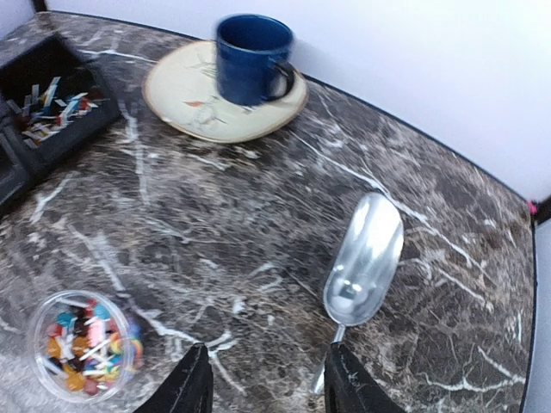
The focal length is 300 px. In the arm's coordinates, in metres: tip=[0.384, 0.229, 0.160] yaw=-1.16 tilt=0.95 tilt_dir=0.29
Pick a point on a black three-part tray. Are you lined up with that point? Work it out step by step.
Black three-part tray: pixel (27, 159)
Where the gripper would land if lowered straight down: (239, 354)
Offset right in the image ≈ -0.228 m
Offset up in the image ≈ 0.153 m
Image right, in the arm's axes = (cos(yaw), sin(yaw)) = (cos(-1.16), sin(-1.16)) = (0.399, -0.917)
Image up, in the arm's axes = (-sin(yaw), cos(yaw)) = (0.917, 0.399)
Move = offset right * image right + offset up * image up = -0.228 * (0.399, -0.917) + 0.153 * (0.917, 0.399) = (0.049, 0.270) m
Goal = tip + move = (0.384, 0.229) + (0.049, 0.270) = (0.433, 0.499) m
Distance to move = sqrt(0.049^2 + 0.270^2) = 0.274 m
Lined up (within 0.02 m)? 0.274 >= 0.02, so no
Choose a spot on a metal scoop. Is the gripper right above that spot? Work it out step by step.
Metal scoop: pixel (360, 277)
Where the gripper would land if lowered straight down: (239, 354)
Offset right in the image ≈ 0.096 m
Offset up in the image ≈ 0.060 m
Image right, in the arm's axes = (cos(yaw), sin(yaw)) = (cos(-1.16), sin(-1.16)) = (0.399, -0.917)
Image up, in the arm's axes = (-sin(yaw), cos(yaw)) = (0.917, 0.399)
Move = offset right * image right + offset up * image up = 0.096 * (0.399, -0.917) + 0.060 * (0.917, 0.399) = (0.093, -0.064) m
Goal = tip + move = (0.384, 0.229) + (0.093, -0.064) = (0.477, 0.165) m
Distance to move = sqrt(0.093^2 + (-0.064)^2) = 0.113 m
Lined up (within 0.02 m)? 0.113 >= 0.02, so no
